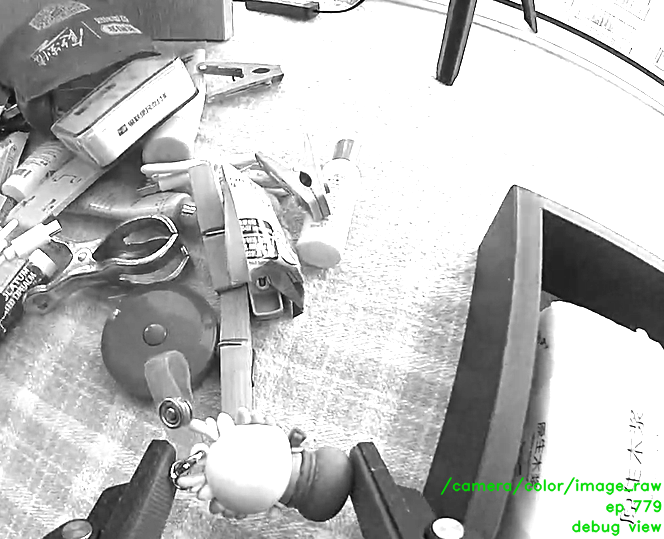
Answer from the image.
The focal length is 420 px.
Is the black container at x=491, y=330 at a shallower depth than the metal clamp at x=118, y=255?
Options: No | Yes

Yes

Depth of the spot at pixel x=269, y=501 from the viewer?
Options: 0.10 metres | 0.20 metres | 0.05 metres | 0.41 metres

0.10 metres

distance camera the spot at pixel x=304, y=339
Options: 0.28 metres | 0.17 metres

0.17 metres

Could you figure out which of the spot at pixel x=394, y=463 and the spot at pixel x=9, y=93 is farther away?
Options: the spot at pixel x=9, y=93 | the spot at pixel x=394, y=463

the spot at pixel x=9, y=93

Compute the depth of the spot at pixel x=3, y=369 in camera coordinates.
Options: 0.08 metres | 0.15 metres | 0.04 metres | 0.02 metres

0.15 metres

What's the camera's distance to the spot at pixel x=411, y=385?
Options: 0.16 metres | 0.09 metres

0.16 metres

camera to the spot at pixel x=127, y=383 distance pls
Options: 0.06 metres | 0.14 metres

0.14 metres

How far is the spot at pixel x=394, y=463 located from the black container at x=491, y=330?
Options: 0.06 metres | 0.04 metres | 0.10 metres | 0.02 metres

0.06 metres

